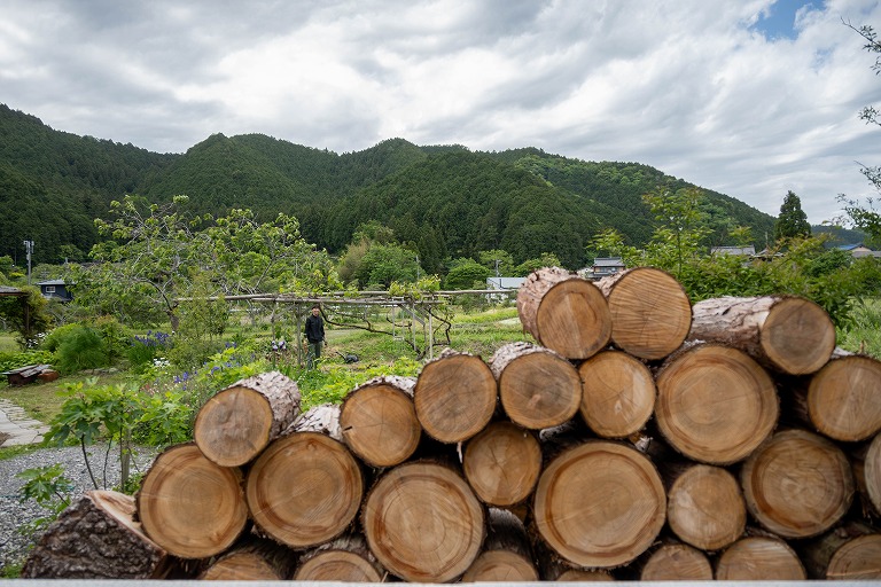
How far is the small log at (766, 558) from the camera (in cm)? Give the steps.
Opposite edges: (715, 568), (804, 569)
Actual span ≈ 37.1 cm
Span in the image = √((804 - 715)² + (569 - 568)²) = 89 px
Focal length ≈ 530 px
Distance from the camera = focal length · actual span / span in the image = 530 · 37.1 / 89 = 220.9 cm
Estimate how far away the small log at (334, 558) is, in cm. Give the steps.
Opposite edges: (293, 574), (387, 576)
Actual span ≈ 39.0 cm
Span in the image = √((387 - 293)² + (576 - 574)²) = 94 px
Distance from the camera = focal length · actual span / span in the image = 530 · 39.0 / 94 = 219.9 cm
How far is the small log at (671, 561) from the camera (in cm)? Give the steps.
Opposite edges: (640, 569), (712, 569)
Actual span ≈ 29.9 cm
Span in the image = 712 - 640 = 72 px
Distance from the camera = focal length · actual span / span in the image = 530 · 29.9 / 72 = 220.1 cm
